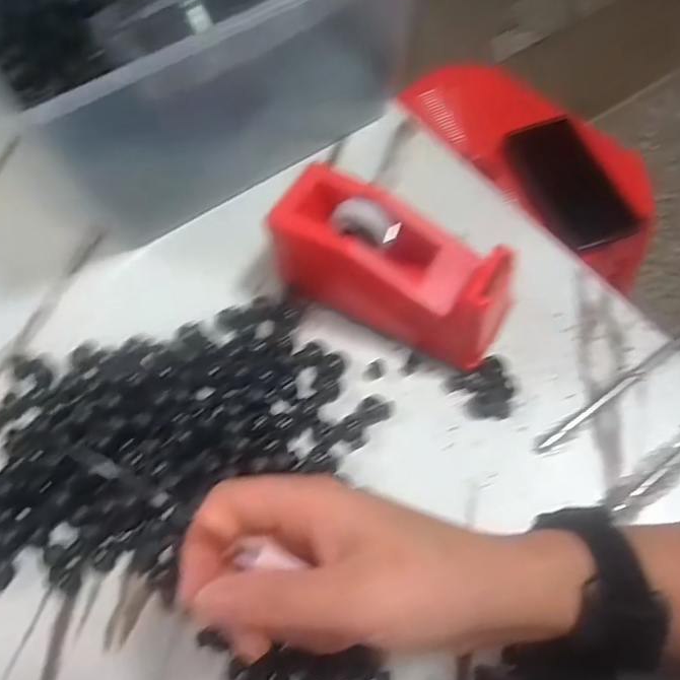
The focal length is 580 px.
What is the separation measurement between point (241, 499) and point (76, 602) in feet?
0.562

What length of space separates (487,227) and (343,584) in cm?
28.9

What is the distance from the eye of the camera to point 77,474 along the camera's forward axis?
1.097ft

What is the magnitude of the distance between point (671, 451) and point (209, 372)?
0.277 metres

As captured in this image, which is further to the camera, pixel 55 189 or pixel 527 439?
pixel 55 189

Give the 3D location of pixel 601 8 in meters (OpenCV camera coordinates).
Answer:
(0.630, -0.798, 1.424)

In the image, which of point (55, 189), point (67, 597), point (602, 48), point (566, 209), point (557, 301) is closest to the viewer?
point (67, 597)

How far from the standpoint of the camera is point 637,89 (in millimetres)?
1427

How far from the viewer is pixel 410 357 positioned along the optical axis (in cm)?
37.6

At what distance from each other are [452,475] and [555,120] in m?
0.436

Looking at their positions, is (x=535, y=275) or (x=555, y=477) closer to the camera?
(x=555, y=477)

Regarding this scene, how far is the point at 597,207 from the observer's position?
0.599 m

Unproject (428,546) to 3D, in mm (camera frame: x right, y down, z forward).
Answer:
(32, 74, 207)

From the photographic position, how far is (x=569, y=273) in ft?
1.303

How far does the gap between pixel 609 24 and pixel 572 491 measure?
1.467 m

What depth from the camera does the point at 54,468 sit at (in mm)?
331

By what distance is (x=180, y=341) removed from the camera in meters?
0.391

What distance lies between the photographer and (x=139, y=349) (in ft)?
1.276

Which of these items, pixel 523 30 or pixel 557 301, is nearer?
pixel 557 301

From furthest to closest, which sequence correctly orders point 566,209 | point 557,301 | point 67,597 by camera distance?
1. point 566,209
2. point 557,301
3. point 67,597

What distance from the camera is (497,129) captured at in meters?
0.638

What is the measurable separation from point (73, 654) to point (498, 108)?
0.630 meters

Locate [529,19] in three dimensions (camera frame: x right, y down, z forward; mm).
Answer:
(481, -812, 1502)
